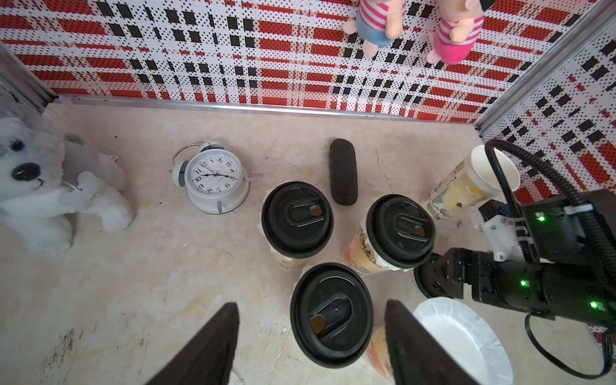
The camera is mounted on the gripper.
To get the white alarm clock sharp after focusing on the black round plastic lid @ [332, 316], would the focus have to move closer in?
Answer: no
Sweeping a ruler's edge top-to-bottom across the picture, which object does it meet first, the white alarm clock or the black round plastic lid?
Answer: the white alarm clock
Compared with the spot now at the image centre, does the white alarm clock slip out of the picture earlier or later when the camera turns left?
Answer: later
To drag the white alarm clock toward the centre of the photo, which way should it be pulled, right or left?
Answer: right
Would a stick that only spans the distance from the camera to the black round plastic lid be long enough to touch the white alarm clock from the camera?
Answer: no
